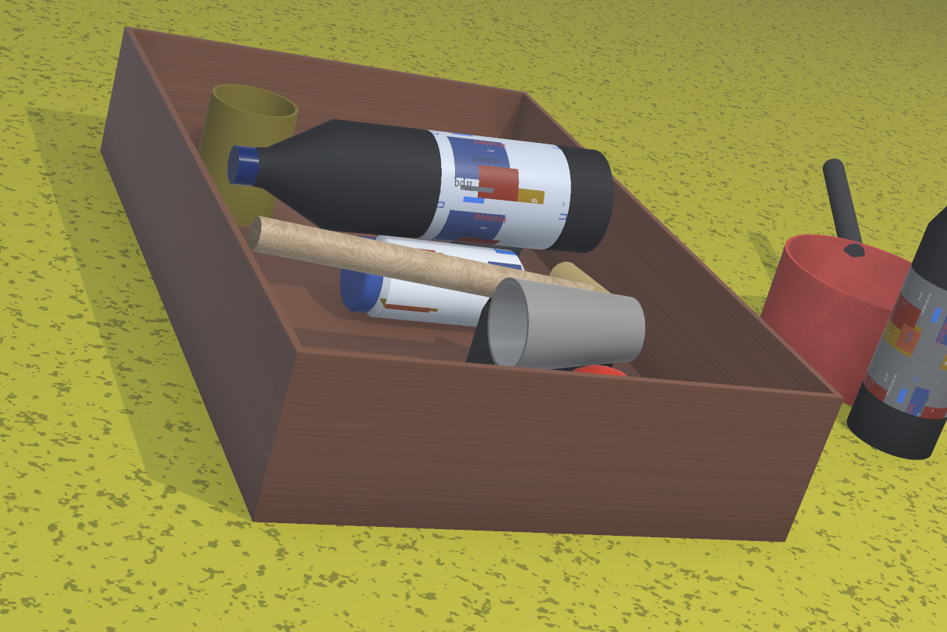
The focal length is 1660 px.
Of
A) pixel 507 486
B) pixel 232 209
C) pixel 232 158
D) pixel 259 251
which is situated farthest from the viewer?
pixel 232 209

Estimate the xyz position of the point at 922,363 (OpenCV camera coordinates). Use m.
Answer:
(0.366, 0.039, 1.357)

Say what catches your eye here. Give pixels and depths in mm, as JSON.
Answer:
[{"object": "hammer", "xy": [398, 259], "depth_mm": 1205}, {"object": "bottle", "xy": [435, 185], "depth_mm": 1303}]

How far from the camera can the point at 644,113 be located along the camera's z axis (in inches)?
85.33

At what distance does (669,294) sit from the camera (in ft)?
4.449

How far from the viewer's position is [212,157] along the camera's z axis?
4.664 ft

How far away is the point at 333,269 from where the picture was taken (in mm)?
1411

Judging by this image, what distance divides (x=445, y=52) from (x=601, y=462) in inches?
45.66

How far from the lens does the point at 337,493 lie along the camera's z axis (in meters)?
1.038

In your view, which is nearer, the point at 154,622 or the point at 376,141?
the point at 154,622

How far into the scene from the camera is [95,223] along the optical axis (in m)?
1.368

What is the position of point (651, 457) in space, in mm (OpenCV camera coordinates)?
(119, 95, 1114)

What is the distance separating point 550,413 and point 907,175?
132.9 cm

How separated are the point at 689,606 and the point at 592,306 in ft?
0.746

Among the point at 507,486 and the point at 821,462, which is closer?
the point at 507,486

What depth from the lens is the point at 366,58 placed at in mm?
2041

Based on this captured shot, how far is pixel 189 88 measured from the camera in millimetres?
1512

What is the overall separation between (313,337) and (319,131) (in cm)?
16.1
